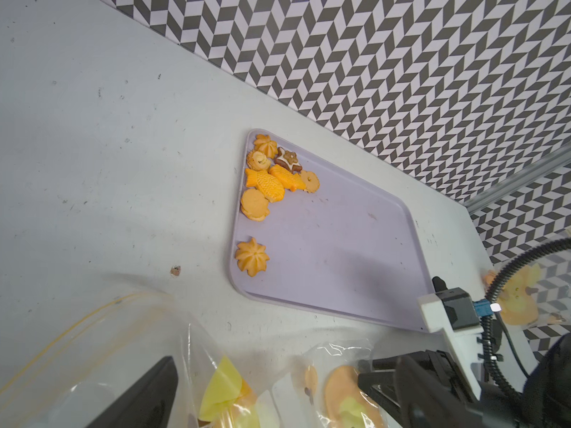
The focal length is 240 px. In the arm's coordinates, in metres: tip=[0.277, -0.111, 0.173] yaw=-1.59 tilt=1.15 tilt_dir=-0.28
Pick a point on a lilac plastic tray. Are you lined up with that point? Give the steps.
Lilac plastic tray: at (338, 237)
Where the gripper would land, going straight down: (183, 387)
Error right in the image ~ 0.213 m
Error up in the image ~ 0.207 m
Image right, in the arm's axes = (cos(yaw), sin(yaw)) = (cos(-1.59), sin(-1.59)) = (-0.019, -1.000)
Image up, in the arm's axes = (-sin(yaw), cos(yaw)) = (1.000, -0.019)
Move = error right * image right + error up * image up = 0.213 * (-0.019, -1.000) + 0.207 * (1.000, -0.019) = (0.203, -0.217) m
New position = tip + move = (0.277, -0.111) + (0.203, -0.217) = (0.480, -0.328) m
Distance to move = sqrt(0.203**2 + (-0.217)**2) = 0.297 m
Lined up (within 0.02 m)? 0.297 >= 0.02, so no
